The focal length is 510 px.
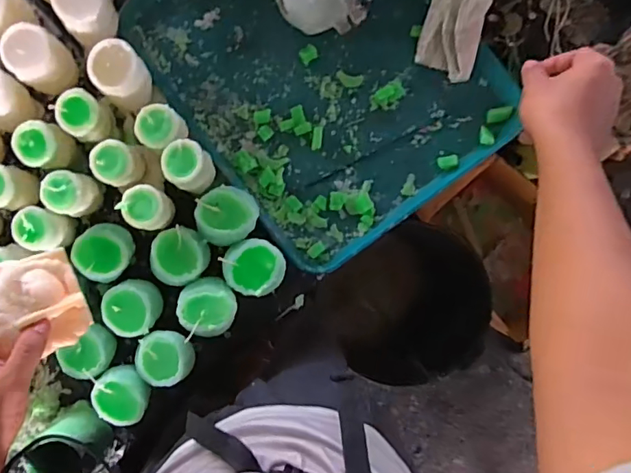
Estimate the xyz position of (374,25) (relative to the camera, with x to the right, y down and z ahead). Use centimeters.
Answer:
(6.2, -25.9, 69.1)

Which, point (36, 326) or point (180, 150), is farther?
point (180, 150)

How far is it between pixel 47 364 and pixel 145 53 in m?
0.449

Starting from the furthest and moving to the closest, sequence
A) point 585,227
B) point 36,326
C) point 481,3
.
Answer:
point 481,3, point 585,227, point 36,326

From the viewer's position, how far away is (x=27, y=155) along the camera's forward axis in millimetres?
557

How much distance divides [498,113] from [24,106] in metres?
0.597

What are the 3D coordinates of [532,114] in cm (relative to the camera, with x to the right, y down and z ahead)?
(20.2, -11.6, 56.8)

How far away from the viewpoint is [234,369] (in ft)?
2.261

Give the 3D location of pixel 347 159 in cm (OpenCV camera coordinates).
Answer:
(3.3, -9.7, 69.6)

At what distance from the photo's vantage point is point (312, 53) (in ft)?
2.211

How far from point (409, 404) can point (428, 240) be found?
0.430 m

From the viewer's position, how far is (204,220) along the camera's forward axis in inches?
24.35

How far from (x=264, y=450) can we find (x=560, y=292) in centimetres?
29.0

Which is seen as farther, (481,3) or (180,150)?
(481,3)

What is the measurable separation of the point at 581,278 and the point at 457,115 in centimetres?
31.2

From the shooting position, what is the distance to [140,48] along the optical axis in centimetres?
66.8

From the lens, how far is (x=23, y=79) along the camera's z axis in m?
0.564

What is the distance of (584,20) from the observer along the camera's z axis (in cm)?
73.4

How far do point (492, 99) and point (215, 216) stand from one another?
1.234ft

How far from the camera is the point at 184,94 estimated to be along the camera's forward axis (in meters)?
0.676

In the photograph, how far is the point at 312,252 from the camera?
68.5 centimetres

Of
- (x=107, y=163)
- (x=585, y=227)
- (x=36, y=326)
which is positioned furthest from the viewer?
(x=107, y=163)
